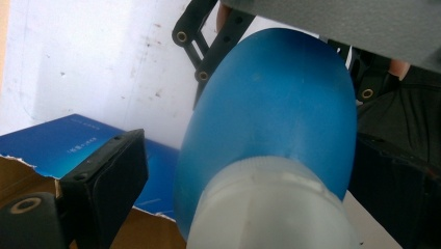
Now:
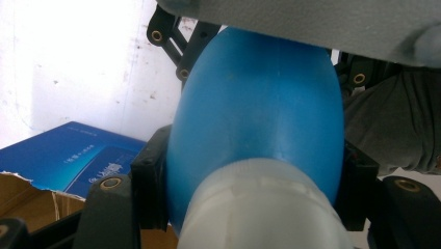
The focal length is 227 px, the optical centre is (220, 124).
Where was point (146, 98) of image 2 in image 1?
[151, 95]
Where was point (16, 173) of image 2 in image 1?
[19, 158]
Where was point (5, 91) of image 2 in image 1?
[11, 79]
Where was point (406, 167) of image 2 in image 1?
hidden
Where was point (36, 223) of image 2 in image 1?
hidden
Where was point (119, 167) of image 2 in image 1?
hidden
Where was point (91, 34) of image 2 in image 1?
[102, 29]
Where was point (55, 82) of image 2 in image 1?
[62, 74]
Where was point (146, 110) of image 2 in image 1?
[150, 107]
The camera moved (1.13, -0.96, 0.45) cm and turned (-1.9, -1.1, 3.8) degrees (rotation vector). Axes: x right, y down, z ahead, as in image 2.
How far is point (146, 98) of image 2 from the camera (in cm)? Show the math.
Same point in image 1: (151, 95)
Lens distortion: small
With the camera's turn undone = (151, 95) rotated by (1.9, 1.1, -3.8) degrees = (153, 92)
Disparity in x = 153 - 146 = 7 px, too small to triangulate
Depth: about 35.9 cm
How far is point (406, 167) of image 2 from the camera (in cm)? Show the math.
Same point in image 1: hidden, so can't triangulate
Depth: about 45.8 cm
